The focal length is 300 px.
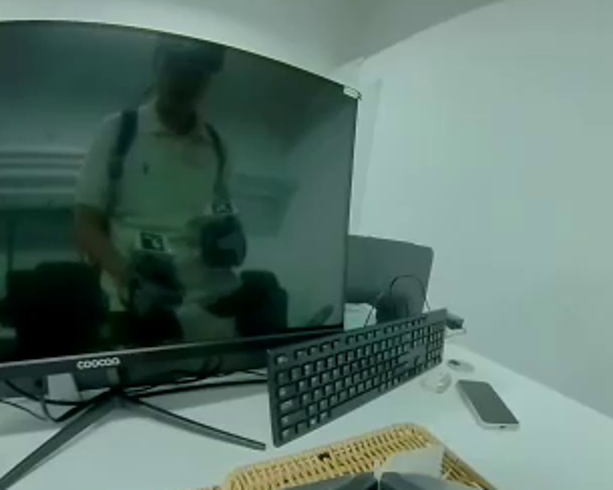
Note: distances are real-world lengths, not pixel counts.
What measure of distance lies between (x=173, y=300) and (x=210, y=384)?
205mm

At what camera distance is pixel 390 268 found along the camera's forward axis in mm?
574

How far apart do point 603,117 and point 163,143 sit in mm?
1526

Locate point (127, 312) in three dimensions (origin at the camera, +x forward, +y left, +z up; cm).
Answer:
(30.3, 19.0, -6.2)

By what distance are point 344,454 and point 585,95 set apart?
1.640 m

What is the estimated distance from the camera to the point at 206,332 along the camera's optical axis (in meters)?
0.340

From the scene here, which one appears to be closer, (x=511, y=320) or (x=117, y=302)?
(x=117, y=302)

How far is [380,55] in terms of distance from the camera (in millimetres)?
2384

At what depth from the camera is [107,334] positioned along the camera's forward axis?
0.291m

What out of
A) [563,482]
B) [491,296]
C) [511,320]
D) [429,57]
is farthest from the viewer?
[429,57]

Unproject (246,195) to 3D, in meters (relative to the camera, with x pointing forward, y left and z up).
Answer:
(0.366, 0.070, 0.058)

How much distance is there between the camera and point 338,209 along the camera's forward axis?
1.395 feet

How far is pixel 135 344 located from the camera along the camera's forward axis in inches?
11.94

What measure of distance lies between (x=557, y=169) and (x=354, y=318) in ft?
4.114

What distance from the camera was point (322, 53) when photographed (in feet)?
9.504

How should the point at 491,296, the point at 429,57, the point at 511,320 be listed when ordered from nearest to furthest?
the point at 511,320
the point at 491,296
the point at 429,57

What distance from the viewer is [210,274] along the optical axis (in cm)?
34.6

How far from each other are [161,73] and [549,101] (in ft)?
5.146

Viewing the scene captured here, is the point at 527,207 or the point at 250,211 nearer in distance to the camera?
the point at 250,211

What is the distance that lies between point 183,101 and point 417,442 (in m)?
0.412

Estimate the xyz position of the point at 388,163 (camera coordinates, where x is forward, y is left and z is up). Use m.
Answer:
(2.081, -0.549, 0.578)

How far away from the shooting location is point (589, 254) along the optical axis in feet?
2.909

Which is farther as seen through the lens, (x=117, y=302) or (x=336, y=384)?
(x=336, y=384)
